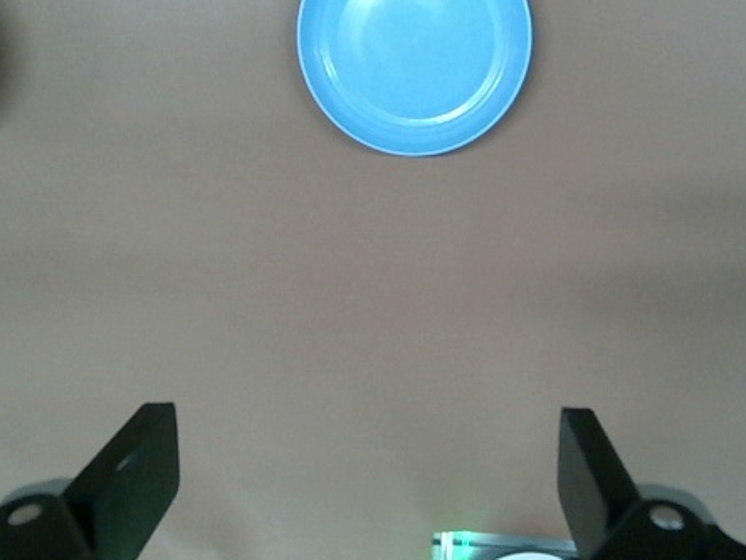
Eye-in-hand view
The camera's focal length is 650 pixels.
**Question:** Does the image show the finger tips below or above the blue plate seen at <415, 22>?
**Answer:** The finger tips appear below the blue plate seen at <415, 22> in the image.

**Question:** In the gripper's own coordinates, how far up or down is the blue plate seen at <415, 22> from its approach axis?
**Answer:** The gripper should go 15.1 centimetres up.

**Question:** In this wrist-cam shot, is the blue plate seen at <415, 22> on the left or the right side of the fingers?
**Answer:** Right, as far as I can tell.

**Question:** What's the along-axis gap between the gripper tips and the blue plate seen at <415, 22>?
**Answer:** It's 41.3 centimetres.

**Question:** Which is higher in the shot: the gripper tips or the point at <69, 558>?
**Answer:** The gripper tips are higher in the shot.

